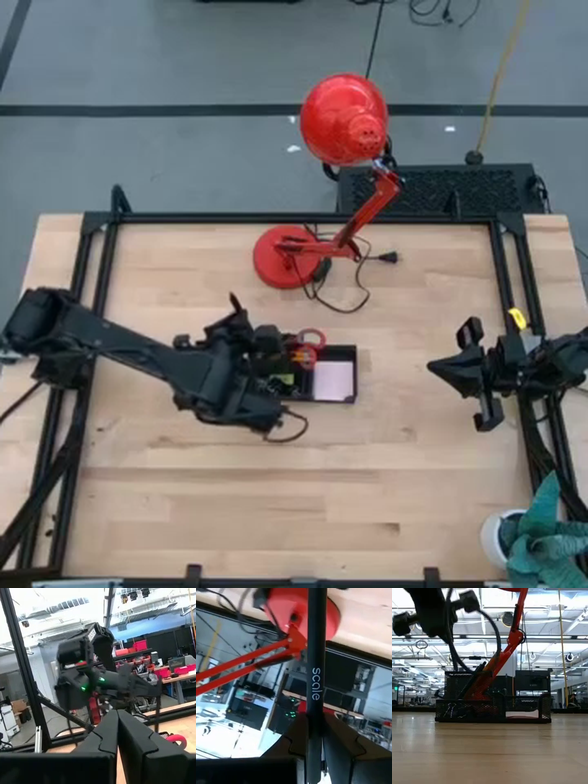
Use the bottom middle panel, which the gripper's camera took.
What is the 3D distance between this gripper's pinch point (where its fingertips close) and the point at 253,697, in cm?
300.6

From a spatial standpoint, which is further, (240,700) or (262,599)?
(240,700)

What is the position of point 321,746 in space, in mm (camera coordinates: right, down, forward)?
(14, 32, 91)

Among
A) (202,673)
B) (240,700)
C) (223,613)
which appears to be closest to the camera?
(202,673)

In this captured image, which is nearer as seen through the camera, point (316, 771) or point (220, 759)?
point (220, 759)

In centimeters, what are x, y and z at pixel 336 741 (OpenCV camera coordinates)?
(1.8, 2.3, 7.2)

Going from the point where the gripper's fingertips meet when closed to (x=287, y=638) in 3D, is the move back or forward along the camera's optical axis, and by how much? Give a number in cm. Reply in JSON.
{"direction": "forward", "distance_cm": 19.8}

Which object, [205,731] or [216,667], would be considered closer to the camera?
[216,667]

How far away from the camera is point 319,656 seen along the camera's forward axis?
89 millimetres

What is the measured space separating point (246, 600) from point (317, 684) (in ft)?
1.193

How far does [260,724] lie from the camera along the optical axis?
9.858 ft

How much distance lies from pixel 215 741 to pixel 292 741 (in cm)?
399.3

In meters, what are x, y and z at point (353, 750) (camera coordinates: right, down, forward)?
(0.021, 0.022, 0.060)

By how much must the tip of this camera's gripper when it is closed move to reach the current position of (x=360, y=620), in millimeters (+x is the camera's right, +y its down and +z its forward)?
(106, -137, 202)

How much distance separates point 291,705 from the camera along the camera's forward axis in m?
2.910

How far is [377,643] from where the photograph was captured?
364 mm

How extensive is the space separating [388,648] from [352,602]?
15.0 cm

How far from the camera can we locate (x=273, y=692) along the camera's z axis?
305.9cm

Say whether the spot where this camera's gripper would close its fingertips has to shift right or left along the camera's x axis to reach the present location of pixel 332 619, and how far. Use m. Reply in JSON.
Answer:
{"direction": "right", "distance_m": 0.055}

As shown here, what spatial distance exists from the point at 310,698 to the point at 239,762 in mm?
60

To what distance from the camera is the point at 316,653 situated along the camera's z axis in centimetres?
8.8

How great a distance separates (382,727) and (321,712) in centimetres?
449.8

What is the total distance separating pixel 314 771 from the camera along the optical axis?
0.090 m

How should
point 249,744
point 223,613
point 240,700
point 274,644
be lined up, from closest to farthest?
point 274,644, point 223,613, point 240,700, point 249,744

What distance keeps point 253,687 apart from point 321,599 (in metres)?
3.028

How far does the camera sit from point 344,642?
0.415 metres

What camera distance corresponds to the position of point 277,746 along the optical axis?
65 mm
